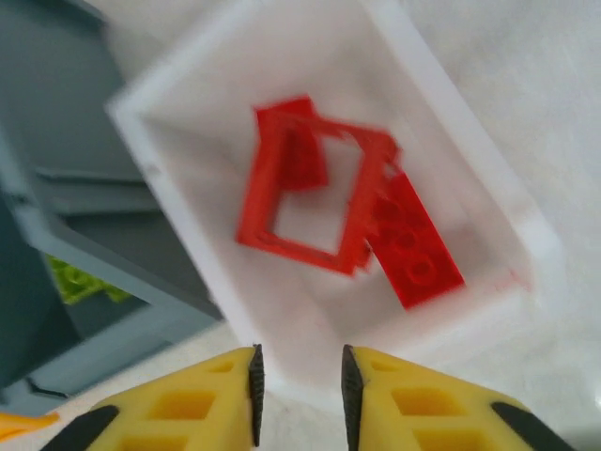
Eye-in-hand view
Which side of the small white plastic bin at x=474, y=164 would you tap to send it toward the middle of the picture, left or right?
Right.

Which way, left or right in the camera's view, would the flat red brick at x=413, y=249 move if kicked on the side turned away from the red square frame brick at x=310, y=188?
Left.

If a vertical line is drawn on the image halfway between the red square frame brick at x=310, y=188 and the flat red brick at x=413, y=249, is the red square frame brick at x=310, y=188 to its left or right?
Left.

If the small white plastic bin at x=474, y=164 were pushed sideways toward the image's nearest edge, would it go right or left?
Right.

